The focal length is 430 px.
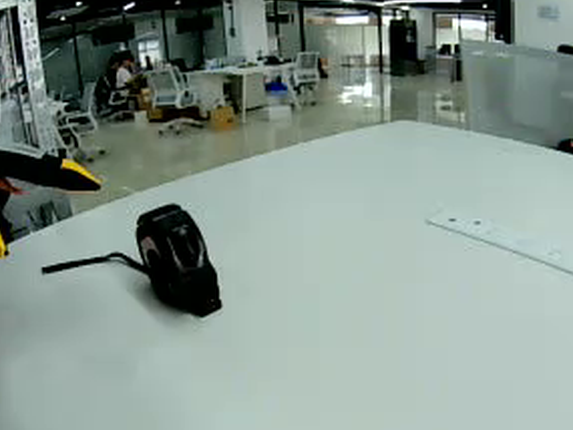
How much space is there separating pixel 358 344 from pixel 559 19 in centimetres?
516.7

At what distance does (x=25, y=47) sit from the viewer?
2.831ft

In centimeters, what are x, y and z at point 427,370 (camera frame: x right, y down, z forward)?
(9.8, 10.6, 26.9)

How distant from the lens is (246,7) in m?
5.62

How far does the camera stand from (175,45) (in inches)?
231.99

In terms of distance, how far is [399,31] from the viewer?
526.8 cm

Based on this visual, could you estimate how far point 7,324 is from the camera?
36.2cm

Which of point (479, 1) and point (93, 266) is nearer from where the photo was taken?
point (93, 266)

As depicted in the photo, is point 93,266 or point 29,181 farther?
point 93,266

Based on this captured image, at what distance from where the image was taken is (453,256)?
411mm

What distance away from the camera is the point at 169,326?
340 millimetres

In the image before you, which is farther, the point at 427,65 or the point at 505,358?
the point at 427,65

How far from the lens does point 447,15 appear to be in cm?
525.7

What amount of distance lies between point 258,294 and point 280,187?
0.30 m

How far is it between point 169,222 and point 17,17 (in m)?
0.90

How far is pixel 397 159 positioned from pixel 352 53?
17.734 feet

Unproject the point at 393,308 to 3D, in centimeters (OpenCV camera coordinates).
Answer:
(8.8, 7.7, 33.8)

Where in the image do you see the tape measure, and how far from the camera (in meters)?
[179, 262], 0.358 meters
